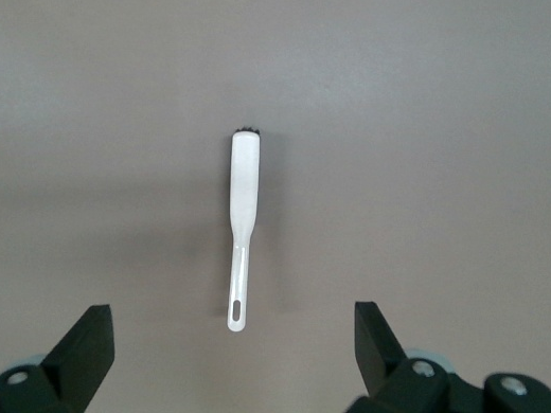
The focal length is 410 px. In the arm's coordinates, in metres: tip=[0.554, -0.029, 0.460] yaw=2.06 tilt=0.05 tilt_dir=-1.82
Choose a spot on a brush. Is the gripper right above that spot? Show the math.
Brush: at (242, 222)
Spot straight below the gripper: (263, 175)
Gap right in the image ~ -0.029 m
Gap up in the image ~ -0.061 m
Image right, in the arm's axes = (cos(yaw), sin(yaw)) = (cos(2.06), sin(2.06)) = (-0.470, 0.883)
Image up, in the arm's axes = (-sin(yaw), cos(yaw)) = (-0.883, -0.470)
Move = gap right * image right + gap up * image up = -0.029 * (-0.470, 0.883) + (-0.061) * (-0.883, -0.470) = (0.067, 0.003) m
New position = tip + move = (0.554, -0.029) + (0.067, 0.003) = (0.621, -0.026) m
Length of the move = sqrt(0.067**2 + 0.003**2) = 0.067 m
Lined up (within 0.02 m)? 0.067 >= 0.02, so no
